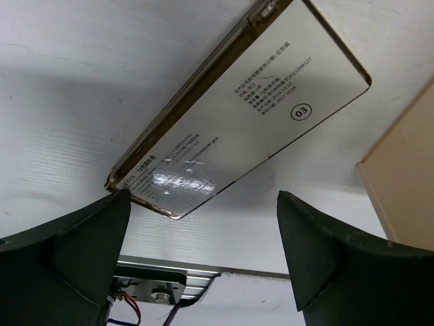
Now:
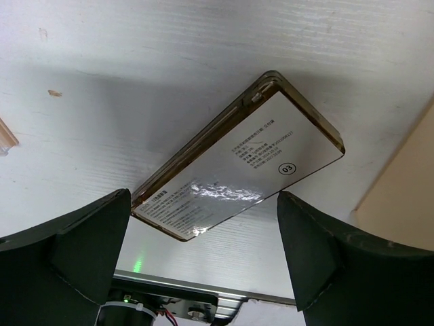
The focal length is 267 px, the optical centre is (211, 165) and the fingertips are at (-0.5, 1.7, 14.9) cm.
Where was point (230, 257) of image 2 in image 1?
[208, 225]
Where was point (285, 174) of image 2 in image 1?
[298, 119]
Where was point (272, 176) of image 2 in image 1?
[282, 124]
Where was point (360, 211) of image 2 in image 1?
[367, 164]
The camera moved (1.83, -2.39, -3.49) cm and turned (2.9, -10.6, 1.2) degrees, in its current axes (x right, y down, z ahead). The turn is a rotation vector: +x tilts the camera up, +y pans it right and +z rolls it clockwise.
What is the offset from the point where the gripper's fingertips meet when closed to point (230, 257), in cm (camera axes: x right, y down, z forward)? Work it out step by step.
Same point in image 1: (208, 225)
Lens distortion: small
Without the rotation = (208, 225) rotated by (-2.9, 10.6, -1.2) degrees = (260, 240)
Parallax in x = 260 - 230 = 30 px
Pixels from centre = 260 - 211 = 49 px
Depth = (focal length * move right - pixels from centre * move ahead) / parallax = (267 * 1.83 - 49 * (-3.49)) / 30 = (488.61 - (-171.01)) / 30 = 659.62 / 30 = 22.0 cm
Right of the camera = (x - centre x) * depth / focal length = (230 - 211) * 22.0 / 267 = 1.6 cm
Down from the camera = (y - centre y) * depth / focal length = (257 - 165) * 22.0 / 267 = 7.6 cm
Offset = (right, down, depth) - fingertips = (1.6, 7.6, 22.0) - (-0.5, 1.7, 14.9) = (2.1, 5.9, 7.1) cm
Would closing now pinch that exact spot? no
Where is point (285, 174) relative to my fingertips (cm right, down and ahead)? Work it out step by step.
Same point in image 1: (298, 119)
Lens distortion: small
Without the rotation = (298, 119) rotated by (-2.9, 10.6, -1.2) degrees = (355, 127)
Parallax in x = 355 - 285 = 70 px
Pixels from centre = 355 - 211 = 144 px
Depth = (focal length * move right - pixels from centre * move ahead) / parallax = (267 * 1.83 - 144 * (-3.49)) / 70 = (488.61 - (-502.56)) / 70 = 991.17 / 70 = 14.2 cm
Right of the camera = (x - centre x) * depth / focal length = (285 - 211) * 14.2 / 267 = 3.9 cm
Down from the camera = (y - centre y) * depth / focal length = (174 - 165) * 14.2 / 267 = 0.5 cm
Offset = (right, down, depth) - fingertips = (3.9, 0.5, 14.2) - (-0.5, 1.7, 14.9) = (4.4, -1.2, -0.7) cm
Would closing now pinch that exact spot? maybe
